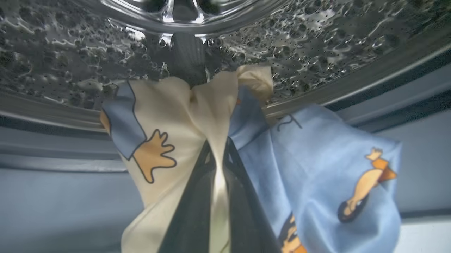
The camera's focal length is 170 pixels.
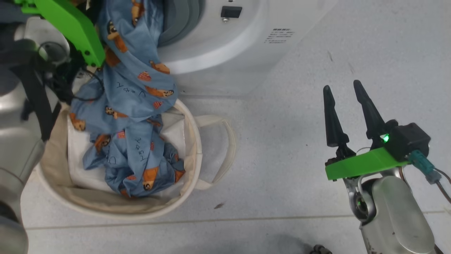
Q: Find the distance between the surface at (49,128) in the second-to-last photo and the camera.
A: 13.3 cm.
